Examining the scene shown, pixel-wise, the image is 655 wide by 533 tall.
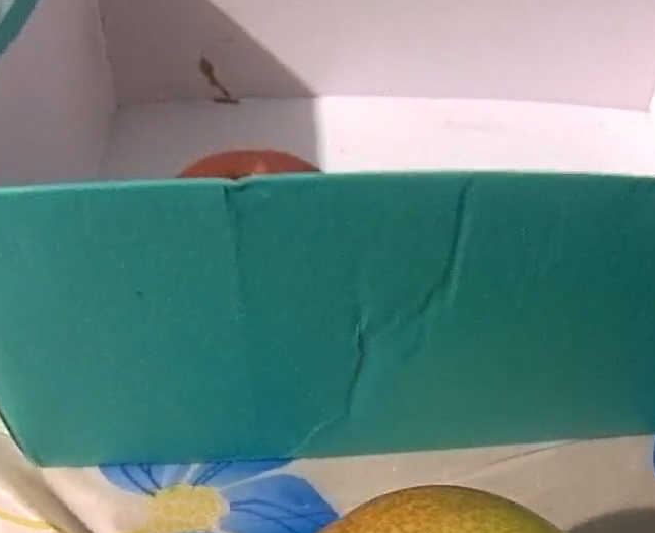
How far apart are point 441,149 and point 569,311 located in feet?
0.55

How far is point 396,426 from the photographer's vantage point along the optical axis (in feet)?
0.73

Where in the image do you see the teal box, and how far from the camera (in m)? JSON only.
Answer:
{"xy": [426, 307], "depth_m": 0.187}

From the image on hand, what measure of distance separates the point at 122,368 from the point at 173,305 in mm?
30

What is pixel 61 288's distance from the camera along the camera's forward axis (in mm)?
176

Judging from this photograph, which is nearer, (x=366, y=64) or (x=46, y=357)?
(x=46, y=357)

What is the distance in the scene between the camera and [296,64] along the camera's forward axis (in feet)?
1.19

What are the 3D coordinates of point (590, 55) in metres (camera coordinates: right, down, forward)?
(0.129, -0.110, 0.361)

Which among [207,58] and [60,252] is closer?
[60,252]

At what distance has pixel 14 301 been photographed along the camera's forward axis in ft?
0.59

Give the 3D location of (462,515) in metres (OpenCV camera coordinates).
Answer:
(0.020, 0.037, 0.110)

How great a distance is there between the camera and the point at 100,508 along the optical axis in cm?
21.7

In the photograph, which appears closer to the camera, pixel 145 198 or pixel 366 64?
pixel 145 198

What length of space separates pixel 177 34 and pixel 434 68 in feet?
0.41

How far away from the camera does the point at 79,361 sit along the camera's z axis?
19.6 cm

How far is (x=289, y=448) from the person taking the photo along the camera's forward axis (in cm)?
22.7

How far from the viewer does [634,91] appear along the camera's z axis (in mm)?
374

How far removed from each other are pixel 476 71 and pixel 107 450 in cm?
25.3
